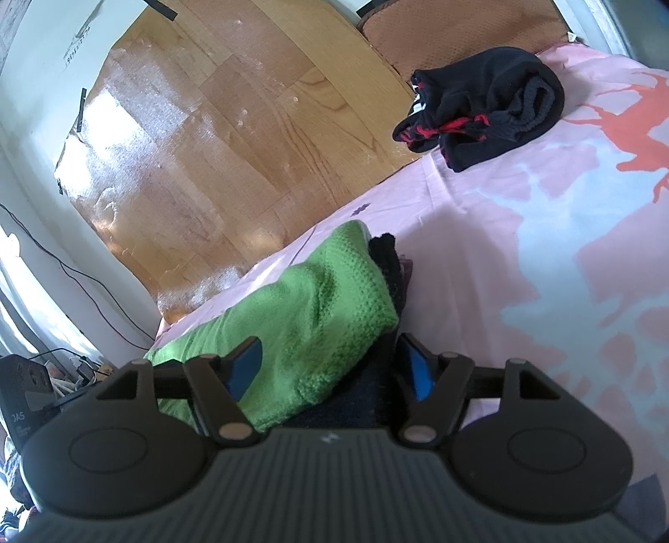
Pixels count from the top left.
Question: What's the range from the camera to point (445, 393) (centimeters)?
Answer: Approximately 7.0 centimeters

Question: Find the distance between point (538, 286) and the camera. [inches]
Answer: Approximately 4.9 inches

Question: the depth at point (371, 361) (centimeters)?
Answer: Approximately 12.2 centimeters

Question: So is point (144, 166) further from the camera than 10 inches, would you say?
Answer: Yes

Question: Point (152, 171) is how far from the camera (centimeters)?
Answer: Approximately 57.2 centimeters

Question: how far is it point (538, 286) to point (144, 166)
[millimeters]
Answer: Approximately 697 millimeters

